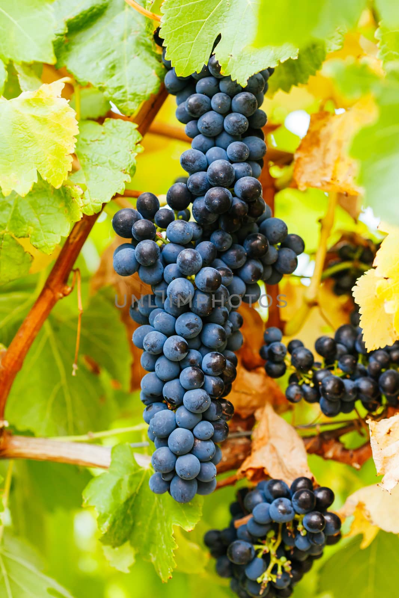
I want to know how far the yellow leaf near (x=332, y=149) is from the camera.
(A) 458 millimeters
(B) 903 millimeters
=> A
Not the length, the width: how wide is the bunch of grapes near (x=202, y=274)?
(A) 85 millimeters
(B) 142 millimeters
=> A
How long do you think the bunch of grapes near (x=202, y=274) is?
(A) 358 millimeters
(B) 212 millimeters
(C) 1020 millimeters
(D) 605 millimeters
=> B
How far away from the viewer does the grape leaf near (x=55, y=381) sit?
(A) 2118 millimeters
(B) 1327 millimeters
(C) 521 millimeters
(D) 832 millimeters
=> C
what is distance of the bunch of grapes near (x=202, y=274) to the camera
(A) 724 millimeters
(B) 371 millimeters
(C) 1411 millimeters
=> B
